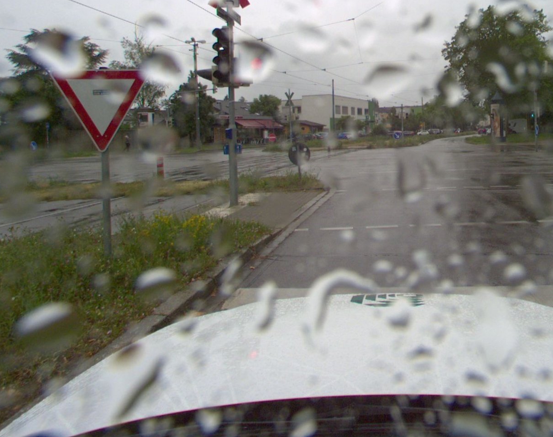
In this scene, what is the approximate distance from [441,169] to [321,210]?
8.13 m

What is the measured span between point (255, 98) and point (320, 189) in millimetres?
61693

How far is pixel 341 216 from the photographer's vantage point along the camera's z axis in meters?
7.83

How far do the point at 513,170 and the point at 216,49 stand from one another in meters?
10.5

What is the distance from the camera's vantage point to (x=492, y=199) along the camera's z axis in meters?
8.56

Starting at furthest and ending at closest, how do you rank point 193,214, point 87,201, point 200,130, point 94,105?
point 200,130, point 87,201, point 193,214, point 94,105

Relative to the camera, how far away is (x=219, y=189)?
11800mm

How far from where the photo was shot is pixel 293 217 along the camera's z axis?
26.0ft

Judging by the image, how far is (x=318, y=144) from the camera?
41920mm

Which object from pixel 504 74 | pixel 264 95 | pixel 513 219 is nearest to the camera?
pixel 513 219

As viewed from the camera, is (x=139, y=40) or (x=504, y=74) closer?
(x=504, y=74)

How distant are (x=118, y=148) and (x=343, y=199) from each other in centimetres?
4954

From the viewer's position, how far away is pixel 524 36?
129 ft

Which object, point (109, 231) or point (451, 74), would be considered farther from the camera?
point (451, 74)

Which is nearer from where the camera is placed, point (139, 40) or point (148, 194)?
point (148, 194)

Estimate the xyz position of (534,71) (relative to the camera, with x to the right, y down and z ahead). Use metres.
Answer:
(28.03, -15.30, 42.07)

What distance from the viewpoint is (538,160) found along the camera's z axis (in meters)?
16.2

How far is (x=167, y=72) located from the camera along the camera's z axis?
171ft

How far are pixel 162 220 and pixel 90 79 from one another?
2390mm

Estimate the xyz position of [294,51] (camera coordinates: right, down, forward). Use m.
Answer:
(0.33, -3.43, 9.07)

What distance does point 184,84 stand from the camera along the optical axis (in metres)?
54.2

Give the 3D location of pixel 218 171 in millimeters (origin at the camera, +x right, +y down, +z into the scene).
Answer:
(-1417, -1220, 12041)

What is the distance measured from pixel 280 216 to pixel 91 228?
2744 millimetres
